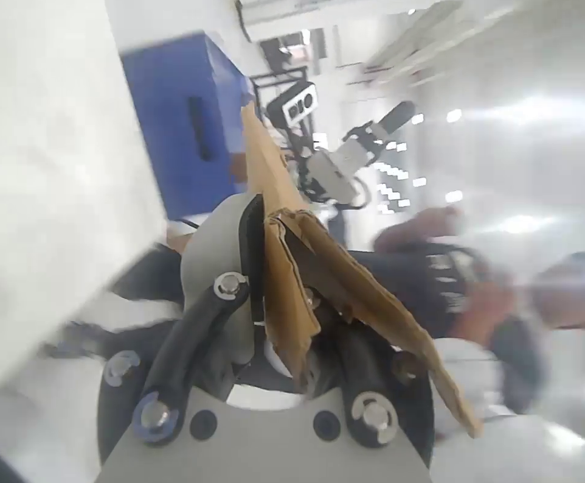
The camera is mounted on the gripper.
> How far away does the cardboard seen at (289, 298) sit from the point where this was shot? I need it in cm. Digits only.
9.3
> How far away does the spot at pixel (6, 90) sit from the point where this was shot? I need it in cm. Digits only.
27.8
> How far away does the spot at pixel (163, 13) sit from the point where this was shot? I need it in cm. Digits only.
222.5
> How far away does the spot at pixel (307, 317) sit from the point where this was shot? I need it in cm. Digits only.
8.6
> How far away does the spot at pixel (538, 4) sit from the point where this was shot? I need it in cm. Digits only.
404.1
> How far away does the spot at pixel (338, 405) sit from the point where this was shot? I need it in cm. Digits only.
6.7
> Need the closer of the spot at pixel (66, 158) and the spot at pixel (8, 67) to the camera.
spot at pixel (8, 67)
